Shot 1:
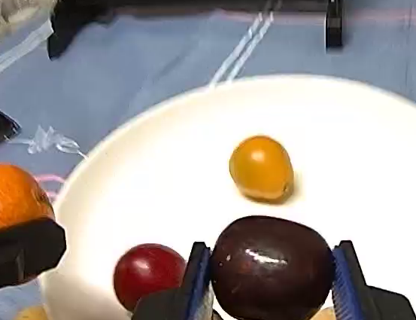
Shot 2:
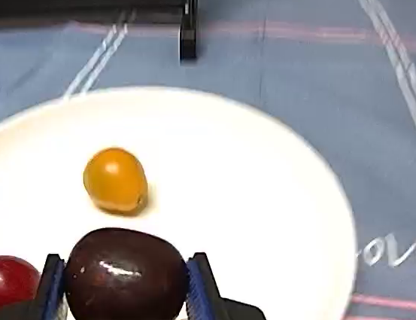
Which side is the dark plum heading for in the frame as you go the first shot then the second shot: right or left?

Left

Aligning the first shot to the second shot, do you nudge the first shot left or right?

Left

